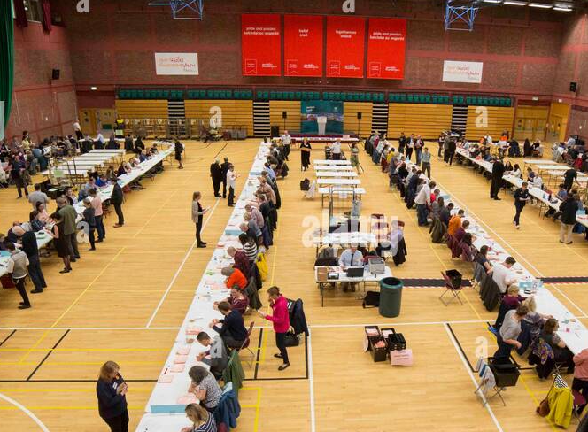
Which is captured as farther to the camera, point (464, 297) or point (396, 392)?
point (464, 297)

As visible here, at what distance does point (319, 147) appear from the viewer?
1331 inches

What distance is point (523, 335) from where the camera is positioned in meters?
8.94

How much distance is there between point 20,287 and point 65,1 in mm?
28194

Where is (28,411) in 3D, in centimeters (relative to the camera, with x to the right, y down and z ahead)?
(-422, 319, 832)

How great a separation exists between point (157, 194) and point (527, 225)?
1500 centimetres

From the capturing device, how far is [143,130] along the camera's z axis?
119 feet

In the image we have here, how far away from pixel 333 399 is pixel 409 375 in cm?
158

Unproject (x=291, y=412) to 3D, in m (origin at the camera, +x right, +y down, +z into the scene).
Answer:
(-0.02, 3.20, 7.89)

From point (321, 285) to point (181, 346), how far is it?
4664 mm

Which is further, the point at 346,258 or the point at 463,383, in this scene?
the point at 346,258

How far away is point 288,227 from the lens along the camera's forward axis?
17.5 metres

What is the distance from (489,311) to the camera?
11.2 metres

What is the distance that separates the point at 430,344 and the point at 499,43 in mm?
30798

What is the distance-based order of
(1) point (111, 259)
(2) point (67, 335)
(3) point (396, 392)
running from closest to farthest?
(3) point (396, 392)
(2) point (67, 335)
(1) point (111, 259)

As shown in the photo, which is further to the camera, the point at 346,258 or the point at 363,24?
the point at 363,24

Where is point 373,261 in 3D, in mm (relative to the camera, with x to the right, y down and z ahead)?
(1990, 1159, 12177)

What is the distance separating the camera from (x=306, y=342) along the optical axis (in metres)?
10.1

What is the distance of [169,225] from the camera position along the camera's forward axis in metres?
18.0

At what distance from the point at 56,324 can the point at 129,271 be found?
2984 millimetres

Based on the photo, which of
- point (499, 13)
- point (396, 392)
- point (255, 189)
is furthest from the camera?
point (499, 13)

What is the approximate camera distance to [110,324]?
11212 millimetres

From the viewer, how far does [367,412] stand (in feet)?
25.5
